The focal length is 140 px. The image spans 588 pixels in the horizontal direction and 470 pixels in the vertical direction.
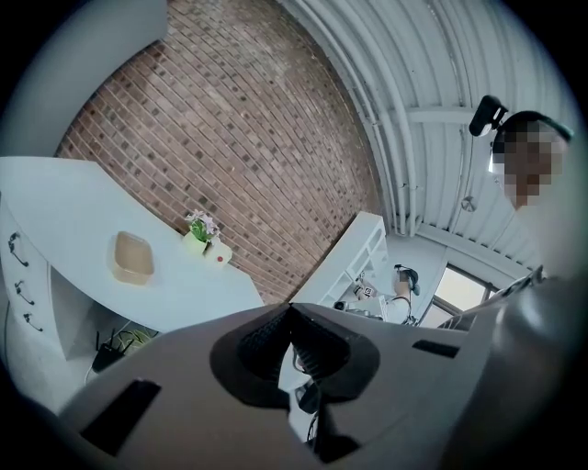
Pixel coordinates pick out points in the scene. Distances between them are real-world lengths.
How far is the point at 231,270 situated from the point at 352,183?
1272 mm

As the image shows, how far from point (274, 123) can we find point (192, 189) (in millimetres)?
613

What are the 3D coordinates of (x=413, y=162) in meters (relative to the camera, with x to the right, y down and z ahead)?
(1.213, -0.723, 1.033)

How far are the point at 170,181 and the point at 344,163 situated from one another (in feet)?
4.14

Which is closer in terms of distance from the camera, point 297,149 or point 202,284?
point 202,284

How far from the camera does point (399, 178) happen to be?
125.5 centimetres

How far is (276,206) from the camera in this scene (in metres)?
0.91

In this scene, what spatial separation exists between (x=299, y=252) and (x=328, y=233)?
34.7 centimetres

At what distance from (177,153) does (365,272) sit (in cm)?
193.6

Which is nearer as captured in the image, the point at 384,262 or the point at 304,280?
the point at 304,280

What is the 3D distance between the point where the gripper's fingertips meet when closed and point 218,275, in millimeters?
668

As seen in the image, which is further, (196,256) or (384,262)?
(384,262)

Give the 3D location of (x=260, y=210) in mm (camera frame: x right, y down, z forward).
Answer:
(-206, -154, 860)

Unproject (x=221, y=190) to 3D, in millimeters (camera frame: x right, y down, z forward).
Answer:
(-393, -246, 699)

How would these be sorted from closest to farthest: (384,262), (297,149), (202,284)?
(202,284), (297,149), (384,262)

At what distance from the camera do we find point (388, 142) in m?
1.04

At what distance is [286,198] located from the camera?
928mm

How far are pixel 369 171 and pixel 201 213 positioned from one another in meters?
1.61

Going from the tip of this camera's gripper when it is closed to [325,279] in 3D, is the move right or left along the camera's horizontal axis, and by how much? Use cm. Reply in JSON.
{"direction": "right", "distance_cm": 27.5}

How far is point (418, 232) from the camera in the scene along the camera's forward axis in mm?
1754

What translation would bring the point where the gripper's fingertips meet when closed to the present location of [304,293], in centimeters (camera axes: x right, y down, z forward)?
(9.6, 47.1, 106.9)

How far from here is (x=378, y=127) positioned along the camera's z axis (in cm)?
100.5

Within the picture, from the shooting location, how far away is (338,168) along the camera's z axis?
1.09m

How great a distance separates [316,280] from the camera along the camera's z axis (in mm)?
1189

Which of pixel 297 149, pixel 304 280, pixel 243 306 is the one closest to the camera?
pixel 243 306

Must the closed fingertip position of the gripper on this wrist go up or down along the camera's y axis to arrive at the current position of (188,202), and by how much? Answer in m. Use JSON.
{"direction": "up", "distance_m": 0.225}

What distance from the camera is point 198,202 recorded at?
654 mm
